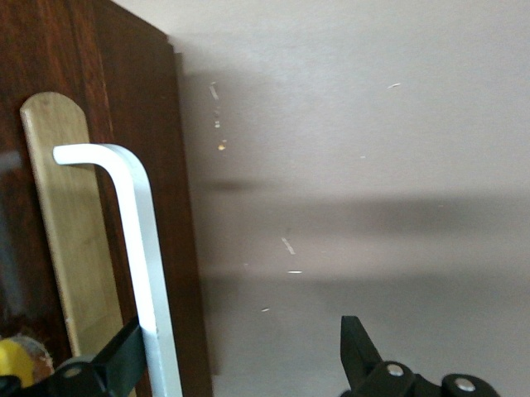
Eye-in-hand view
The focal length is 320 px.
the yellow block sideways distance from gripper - 0.085 m to the left
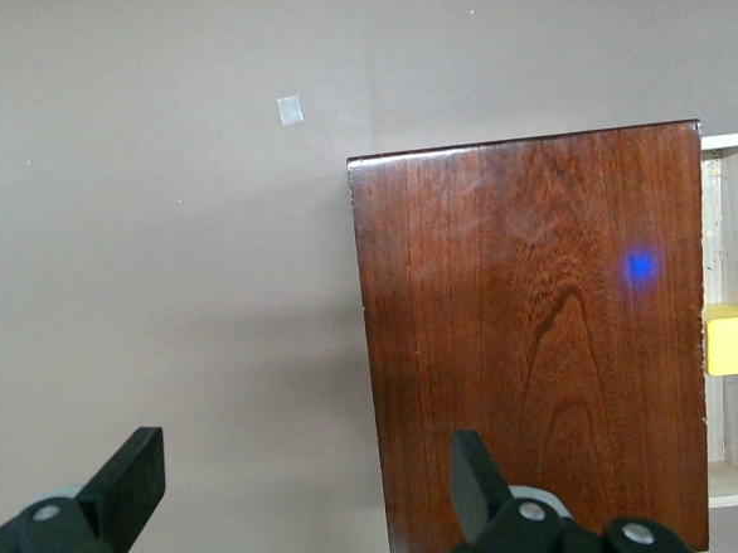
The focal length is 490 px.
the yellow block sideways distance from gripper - 0.338 m to the right
